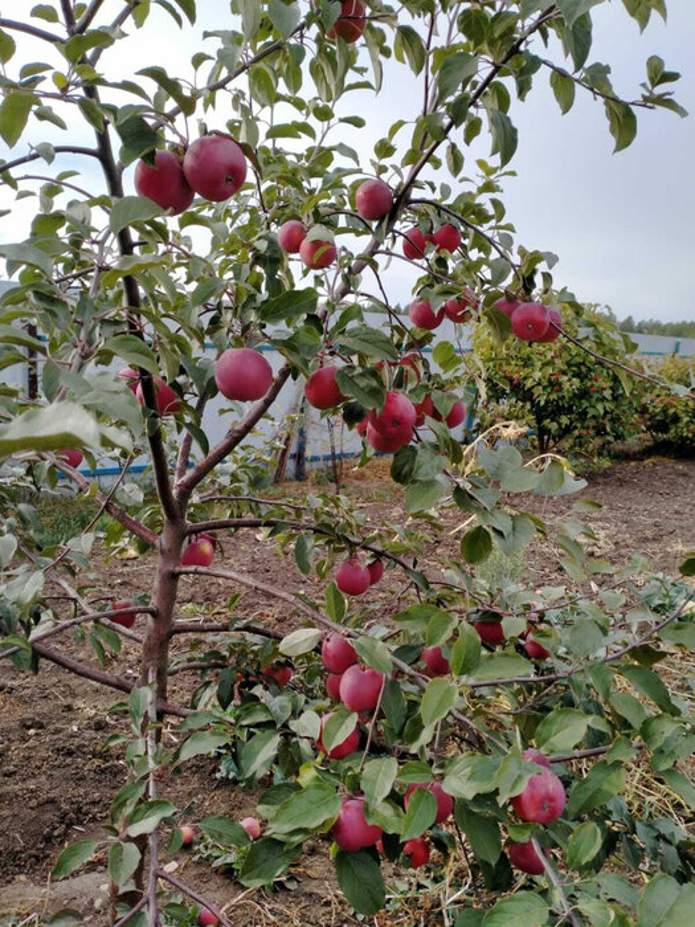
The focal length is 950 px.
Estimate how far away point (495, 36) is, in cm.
115.4
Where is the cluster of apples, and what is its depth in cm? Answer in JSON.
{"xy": [193, 174], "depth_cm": 107.4}
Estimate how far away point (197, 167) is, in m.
1.068
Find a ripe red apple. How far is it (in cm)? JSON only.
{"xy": [215, 167], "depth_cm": 106.8}
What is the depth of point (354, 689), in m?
1.152
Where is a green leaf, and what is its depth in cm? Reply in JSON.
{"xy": [360, 881], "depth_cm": 99.8}
